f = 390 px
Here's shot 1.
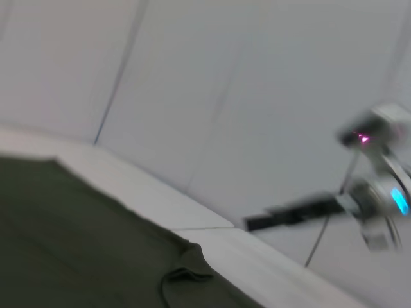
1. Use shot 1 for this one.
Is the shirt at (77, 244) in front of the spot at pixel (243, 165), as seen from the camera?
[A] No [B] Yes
[B]
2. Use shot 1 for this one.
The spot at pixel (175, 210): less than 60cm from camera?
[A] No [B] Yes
[A]
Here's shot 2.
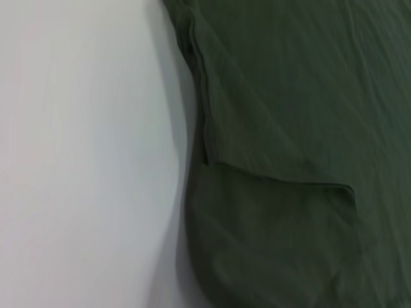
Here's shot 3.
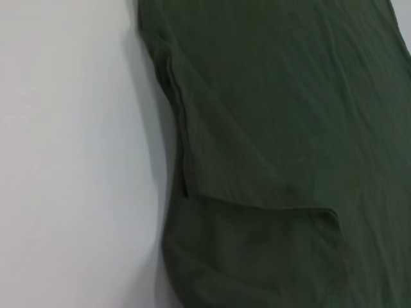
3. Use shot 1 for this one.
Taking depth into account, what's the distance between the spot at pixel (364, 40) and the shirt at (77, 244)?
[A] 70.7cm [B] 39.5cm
[A]
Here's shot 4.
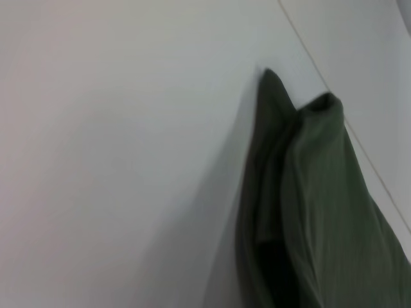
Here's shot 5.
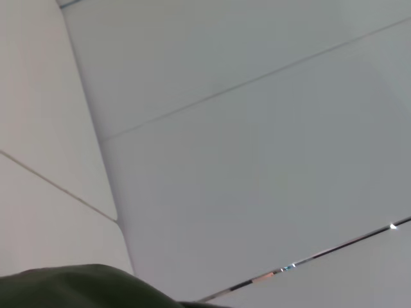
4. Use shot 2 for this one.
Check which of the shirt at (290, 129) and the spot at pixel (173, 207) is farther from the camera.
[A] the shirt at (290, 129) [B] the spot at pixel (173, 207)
[A]
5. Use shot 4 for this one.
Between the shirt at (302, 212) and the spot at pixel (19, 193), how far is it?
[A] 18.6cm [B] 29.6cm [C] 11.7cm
[A]
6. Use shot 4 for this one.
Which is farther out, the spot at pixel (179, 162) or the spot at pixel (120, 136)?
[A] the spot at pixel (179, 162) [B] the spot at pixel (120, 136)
[A]
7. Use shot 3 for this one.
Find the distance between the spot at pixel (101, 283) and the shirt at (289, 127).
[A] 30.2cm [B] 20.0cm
[B]
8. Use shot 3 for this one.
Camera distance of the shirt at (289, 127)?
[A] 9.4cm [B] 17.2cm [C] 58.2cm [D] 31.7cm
[D]
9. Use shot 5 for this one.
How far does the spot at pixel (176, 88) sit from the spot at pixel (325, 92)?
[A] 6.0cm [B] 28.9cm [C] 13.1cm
[B]
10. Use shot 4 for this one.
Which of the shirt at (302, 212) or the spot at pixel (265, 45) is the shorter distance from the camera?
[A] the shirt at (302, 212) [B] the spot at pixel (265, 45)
[A]
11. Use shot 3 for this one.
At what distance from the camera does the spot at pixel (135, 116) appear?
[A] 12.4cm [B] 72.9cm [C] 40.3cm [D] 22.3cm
[D]
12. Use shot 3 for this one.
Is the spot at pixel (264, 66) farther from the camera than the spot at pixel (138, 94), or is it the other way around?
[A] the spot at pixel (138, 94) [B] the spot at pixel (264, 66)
[B]
